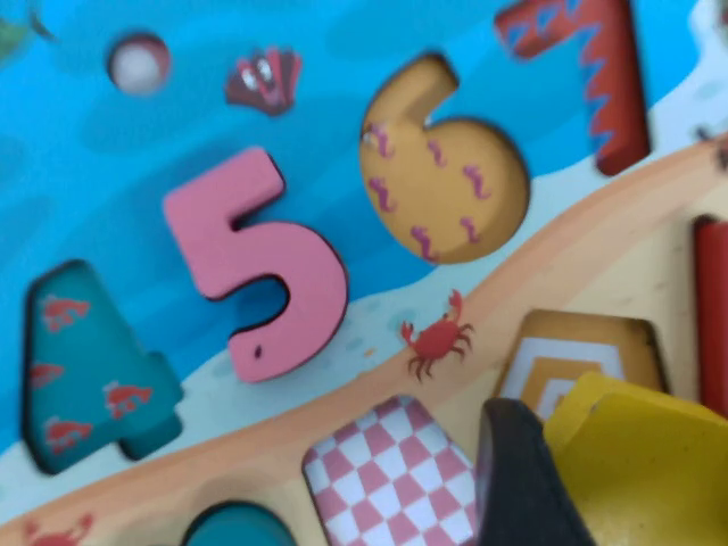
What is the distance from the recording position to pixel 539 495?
0.278 ft
